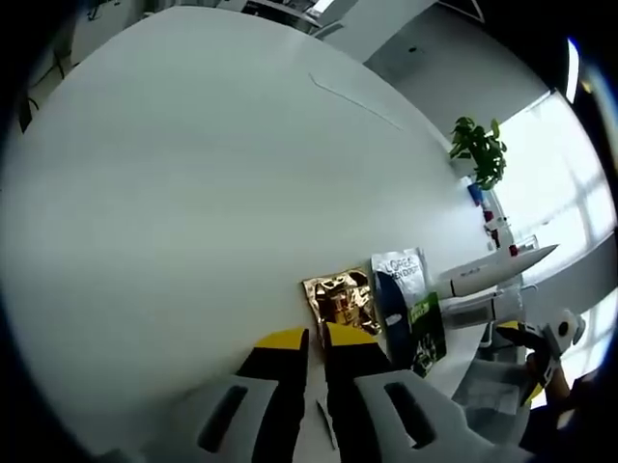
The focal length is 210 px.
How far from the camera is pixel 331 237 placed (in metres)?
0.172

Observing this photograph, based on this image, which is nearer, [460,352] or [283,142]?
[283,142]

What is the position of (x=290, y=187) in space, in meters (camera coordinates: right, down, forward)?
(-0.019, -0.037, 0.168)

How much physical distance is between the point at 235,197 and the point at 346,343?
117 millimetres

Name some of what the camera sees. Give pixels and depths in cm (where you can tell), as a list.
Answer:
- white-blue sachet (399, 278): 19.5 cm
- tube (492, 269)
- gold sachet (338, 299): 14.6 cm
- potted plant (480, 149)

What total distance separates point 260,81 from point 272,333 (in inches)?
11.29

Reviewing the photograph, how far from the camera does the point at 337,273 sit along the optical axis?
0.524ft

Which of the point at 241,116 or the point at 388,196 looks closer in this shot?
the point at 241,116

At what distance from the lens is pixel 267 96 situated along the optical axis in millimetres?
206

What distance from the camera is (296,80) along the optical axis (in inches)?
10.50

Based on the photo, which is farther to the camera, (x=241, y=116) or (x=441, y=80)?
(x=441, y=80)

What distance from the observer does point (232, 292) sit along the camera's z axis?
0.368 ft

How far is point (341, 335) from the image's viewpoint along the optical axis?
9.3 centimetres

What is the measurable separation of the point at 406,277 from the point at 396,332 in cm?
6.2

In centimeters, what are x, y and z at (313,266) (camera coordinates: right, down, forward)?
(0.0, 2.6, 15.1)

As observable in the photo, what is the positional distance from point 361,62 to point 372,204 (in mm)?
3032

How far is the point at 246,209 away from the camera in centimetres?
13.9

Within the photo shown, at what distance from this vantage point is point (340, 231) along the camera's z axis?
0.593 ft
